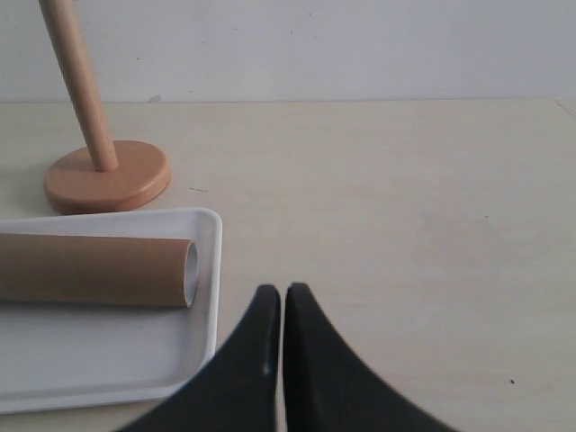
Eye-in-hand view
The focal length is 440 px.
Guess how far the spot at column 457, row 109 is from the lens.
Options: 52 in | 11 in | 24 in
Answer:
24 in
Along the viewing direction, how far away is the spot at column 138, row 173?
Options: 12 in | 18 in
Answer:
18 in
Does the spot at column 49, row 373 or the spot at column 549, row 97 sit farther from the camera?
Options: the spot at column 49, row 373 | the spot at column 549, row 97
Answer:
the spot at column 549, row 97
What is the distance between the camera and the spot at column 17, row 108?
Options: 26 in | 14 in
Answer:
26 in
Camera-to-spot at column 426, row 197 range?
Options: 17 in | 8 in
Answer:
17 in
